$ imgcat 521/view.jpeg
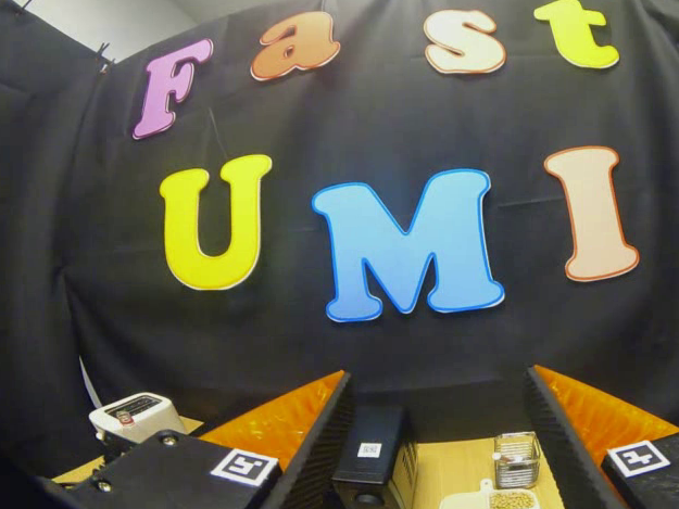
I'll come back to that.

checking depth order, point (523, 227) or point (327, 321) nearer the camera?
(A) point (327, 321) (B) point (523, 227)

B

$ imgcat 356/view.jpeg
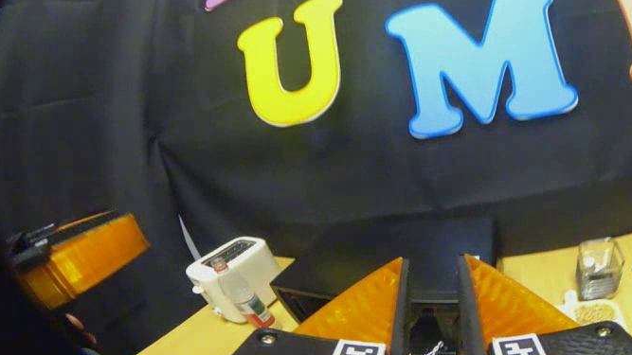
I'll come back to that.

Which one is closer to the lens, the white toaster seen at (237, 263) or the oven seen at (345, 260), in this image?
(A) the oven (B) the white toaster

A

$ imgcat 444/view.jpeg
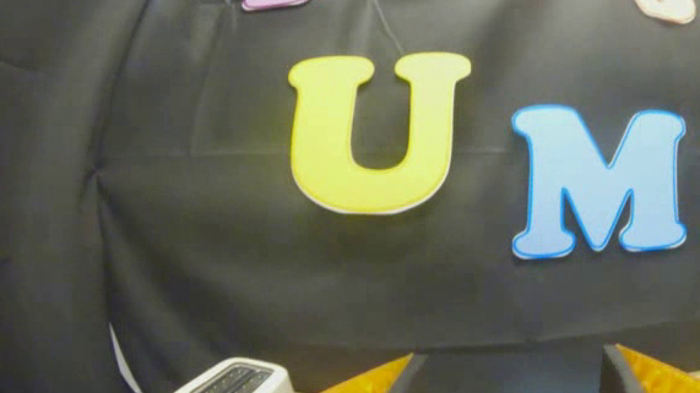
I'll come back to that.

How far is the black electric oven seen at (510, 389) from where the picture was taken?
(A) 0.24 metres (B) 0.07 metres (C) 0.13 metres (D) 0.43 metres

D

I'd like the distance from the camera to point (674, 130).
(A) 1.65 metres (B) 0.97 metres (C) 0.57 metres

C

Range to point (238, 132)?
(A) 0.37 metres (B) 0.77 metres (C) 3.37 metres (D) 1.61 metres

B

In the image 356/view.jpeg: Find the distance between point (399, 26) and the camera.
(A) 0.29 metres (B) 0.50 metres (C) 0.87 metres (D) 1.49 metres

B

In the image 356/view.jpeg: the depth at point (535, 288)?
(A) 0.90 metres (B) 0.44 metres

B

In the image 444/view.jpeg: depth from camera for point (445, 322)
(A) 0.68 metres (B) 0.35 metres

A

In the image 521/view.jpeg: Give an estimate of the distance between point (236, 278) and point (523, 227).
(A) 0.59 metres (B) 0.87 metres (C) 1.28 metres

A

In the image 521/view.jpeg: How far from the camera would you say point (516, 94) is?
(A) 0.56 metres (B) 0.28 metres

A

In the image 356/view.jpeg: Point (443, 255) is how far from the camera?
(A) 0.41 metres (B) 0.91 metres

A

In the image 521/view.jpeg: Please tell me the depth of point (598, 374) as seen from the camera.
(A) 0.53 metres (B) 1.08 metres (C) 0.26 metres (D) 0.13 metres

A

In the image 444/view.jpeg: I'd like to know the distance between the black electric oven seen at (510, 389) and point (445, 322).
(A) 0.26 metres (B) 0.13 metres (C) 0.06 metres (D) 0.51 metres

A

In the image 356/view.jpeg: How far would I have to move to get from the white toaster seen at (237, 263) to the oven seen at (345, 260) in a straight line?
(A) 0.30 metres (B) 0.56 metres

A

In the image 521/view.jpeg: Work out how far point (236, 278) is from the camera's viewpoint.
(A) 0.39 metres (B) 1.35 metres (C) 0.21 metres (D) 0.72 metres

D

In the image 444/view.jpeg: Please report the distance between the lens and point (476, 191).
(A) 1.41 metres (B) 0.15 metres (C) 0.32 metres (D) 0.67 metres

D

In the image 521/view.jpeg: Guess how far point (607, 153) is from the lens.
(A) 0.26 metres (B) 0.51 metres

B

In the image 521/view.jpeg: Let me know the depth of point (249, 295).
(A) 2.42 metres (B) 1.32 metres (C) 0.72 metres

C

